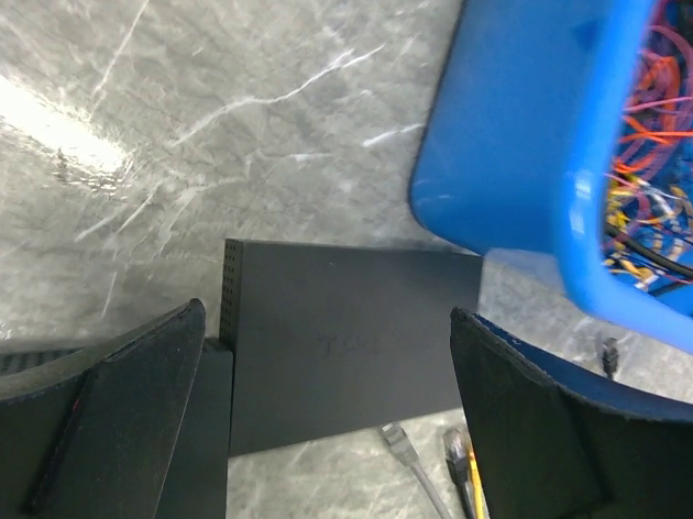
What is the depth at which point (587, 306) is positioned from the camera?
0.157m

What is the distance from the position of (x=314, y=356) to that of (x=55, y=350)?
11.0 cm

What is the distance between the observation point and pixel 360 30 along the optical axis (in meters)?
0.233

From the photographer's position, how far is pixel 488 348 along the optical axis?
0.364 feet

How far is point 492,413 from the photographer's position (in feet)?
0.354

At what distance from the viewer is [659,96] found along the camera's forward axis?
9.65 inches

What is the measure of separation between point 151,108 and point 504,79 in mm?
161

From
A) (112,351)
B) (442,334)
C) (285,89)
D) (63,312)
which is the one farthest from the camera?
(442,334)

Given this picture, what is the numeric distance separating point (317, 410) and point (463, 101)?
0.179 meters

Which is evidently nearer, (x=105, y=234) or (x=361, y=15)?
(x=105, y=234)

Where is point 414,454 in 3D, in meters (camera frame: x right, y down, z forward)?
(0.046, 0.133, 0.292)

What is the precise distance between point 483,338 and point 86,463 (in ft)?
0.312

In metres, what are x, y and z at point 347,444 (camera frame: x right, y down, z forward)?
(0.000, 0.113, 0.260)

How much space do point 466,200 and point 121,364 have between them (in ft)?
0.556

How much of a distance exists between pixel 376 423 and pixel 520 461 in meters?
0.155

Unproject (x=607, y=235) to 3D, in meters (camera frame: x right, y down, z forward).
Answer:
(0.164, -0.015, 0.270)

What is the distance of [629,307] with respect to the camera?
16.6cm

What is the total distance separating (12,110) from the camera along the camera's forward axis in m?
0.156

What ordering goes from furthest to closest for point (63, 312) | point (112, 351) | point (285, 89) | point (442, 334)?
1. point (442, 334)
2. point (285, 89)
3. point (63, 312)
4. point (112, 351)

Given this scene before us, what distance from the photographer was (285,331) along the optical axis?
0.200 m

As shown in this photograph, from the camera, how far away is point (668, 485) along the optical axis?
54mm

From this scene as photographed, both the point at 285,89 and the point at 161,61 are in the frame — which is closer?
the point at 161,61

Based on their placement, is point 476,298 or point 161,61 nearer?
point 161,61
